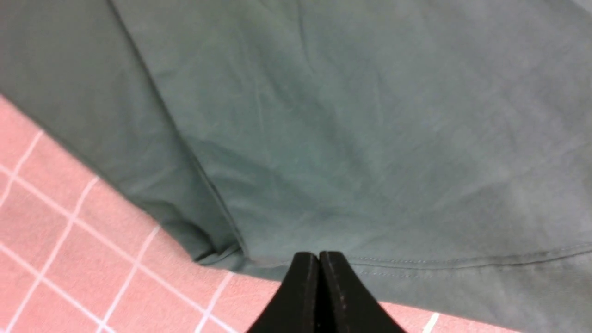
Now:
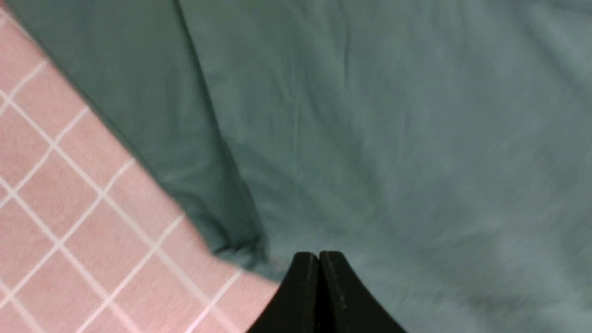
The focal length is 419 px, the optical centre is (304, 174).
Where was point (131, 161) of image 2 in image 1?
[94, 178]
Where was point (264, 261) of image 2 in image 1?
[250, 261]
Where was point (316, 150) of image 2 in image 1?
[285, 129]
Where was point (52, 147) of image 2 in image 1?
[12, 178]
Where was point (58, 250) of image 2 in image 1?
[41, 283]
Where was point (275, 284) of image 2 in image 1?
[269, 283]
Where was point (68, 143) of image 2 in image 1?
[28, 172]
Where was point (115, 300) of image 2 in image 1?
[109, 324]
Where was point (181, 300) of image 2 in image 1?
[174, 315]
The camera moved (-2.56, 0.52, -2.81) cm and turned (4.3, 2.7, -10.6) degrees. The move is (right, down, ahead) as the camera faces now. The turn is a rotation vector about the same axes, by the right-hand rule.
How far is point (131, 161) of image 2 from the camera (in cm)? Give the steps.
Same point in image 1: (94, 178)
Lens distortion: small
Corrected for the turn = (94, 178) rotated by (-4.3, -2.7, 10.6) degrees = (69, 168)
Shift in x = 69 − 131 = -62 px
Pixels from centre = 69 − 304 = -235 px
Depth = (focal length × move right − pixels from centre × move ahead) ÷ shift = (419 × (-2.56) − (-235) × (-2.81)) ÷ (-62) = (-1072.64 − 660.35) ÷ (-62) = -1732.99 ÷ (-62) = 28.0 cm
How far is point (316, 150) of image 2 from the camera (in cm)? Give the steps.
Same point in image 1: (285, 129)
Lens distortion: small
Corrected for the turn = (285, 129) rotated by (-4.3, -2.7, 10.6) degrees = (271, 156)
Shift in x = 271 − 316 = -45 px
Pixels from centre = 271 − 304 = -33 px
Depth = (focal length × move right − pixels from centre × move ahead) ÷ shift = (419 × (-2.56) − (-33) × (-2.81)) ÷ (-45) = (-1072.64 − 92.73) ÷ (-45) = -1165.37 ÷ (-45) = 25.9 cm
